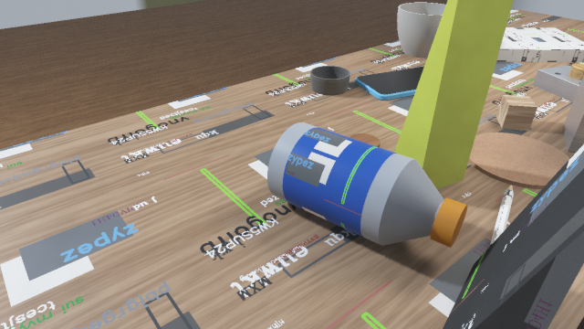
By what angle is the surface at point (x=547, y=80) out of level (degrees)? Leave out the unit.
90

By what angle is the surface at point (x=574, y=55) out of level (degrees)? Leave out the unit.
89

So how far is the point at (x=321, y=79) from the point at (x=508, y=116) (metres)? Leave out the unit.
0.220

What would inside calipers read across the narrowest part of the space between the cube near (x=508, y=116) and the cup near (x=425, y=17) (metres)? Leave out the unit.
0.203

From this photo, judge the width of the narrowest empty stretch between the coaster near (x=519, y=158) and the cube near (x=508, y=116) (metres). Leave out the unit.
0.018

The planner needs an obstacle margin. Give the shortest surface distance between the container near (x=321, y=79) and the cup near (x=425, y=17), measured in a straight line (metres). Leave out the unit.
0.160

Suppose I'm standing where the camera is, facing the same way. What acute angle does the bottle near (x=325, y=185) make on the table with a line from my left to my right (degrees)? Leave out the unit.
36

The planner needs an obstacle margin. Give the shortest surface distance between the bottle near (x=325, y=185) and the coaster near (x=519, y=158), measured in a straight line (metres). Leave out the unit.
0.105

